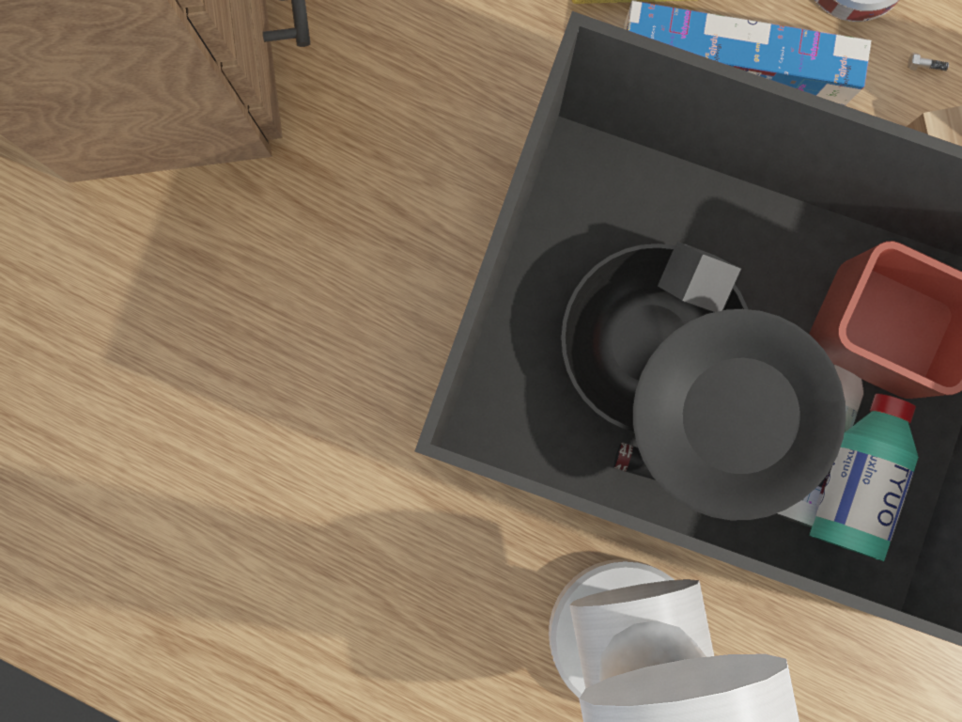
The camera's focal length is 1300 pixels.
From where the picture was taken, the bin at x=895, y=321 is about 99.2 cm away.
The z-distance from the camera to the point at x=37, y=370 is 103.8 cm.
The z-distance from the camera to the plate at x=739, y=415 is 93.9 cm.
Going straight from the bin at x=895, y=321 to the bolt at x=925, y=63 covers 22.2 cm.
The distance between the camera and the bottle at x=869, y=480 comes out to 93.9 cm.
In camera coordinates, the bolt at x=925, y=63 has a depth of 104.9 cm.
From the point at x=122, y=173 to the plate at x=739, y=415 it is 52.1 cm.
